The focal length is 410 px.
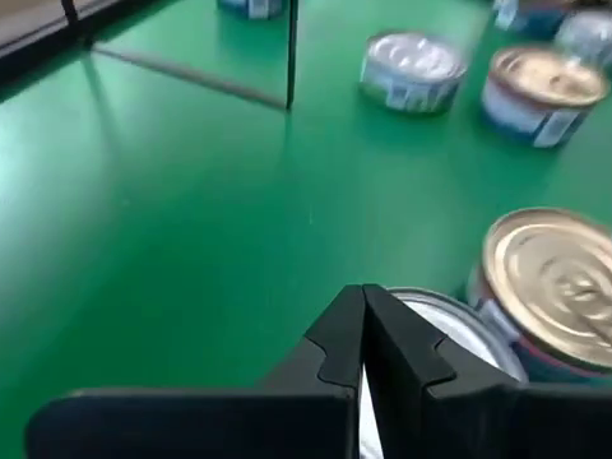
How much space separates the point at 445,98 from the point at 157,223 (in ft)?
0.785

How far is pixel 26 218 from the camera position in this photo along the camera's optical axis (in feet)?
0.788

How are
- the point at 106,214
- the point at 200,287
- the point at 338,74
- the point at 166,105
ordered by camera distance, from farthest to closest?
the point at 338,74
the point at 166,105
the point at 106,214
the point at 200,287

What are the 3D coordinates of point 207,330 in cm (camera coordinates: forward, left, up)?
(20.3, 4.8, -4.9)

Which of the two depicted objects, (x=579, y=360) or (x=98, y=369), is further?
(x=98, y=369)

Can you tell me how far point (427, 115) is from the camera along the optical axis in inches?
13.19

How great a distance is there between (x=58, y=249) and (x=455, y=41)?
41.2 centimetres

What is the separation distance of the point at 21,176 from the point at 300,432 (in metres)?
0.290

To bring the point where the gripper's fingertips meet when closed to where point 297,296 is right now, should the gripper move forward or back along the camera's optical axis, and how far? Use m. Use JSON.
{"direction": "forward", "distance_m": 0.109}

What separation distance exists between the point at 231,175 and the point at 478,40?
331 mm

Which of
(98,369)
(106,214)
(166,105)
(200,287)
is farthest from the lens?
(166,105)

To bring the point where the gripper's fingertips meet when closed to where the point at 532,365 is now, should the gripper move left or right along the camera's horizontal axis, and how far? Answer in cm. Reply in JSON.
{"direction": "right", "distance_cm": 8.2}

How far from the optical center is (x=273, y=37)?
1.327ft

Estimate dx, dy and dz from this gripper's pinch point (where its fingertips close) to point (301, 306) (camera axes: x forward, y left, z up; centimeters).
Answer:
(10.5, 1.8, -2.0)

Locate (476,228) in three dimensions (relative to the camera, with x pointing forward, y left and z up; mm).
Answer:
(257, -108, 0)

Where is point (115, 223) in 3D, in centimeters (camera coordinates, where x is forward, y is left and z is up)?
(24.2, 10.9, 0.3)

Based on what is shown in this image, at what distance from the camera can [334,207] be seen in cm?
26.1

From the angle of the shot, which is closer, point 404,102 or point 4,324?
point 4,324

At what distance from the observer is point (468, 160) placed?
0.301 m

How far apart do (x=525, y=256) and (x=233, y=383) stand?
0.147m

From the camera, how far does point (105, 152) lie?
28.1cm

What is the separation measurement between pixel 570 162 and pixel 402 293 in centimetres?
22.3

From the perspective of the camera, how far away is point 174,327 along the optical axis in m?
0.203

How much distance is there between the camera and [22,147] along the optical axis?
0.279 m

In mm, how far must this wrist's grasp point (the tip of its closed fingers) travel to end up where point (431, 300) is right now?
75

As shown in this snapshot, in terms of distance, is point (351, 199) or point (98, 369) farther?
point (351, 199)

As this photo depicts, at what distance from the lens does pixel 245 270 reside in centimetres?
22.6
